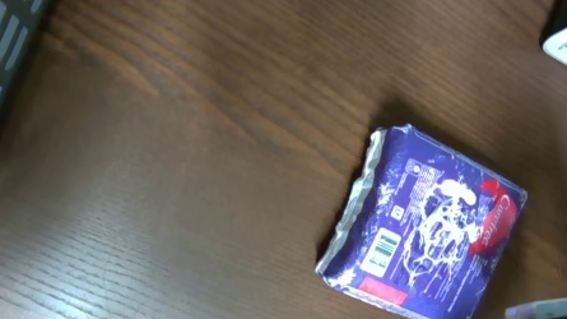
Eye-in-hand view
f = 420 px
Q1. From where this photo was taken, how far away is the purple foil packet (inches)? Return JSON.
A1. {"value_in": 11.8}

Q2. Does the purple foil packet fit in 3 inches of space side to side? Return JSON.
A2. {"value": false}

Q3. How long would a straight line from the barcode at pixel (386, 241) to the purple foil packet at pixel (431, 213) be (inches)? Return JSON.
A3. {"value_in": 1.6}

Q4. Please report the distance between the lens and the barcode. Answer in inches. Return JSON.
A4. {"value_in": 11.6}

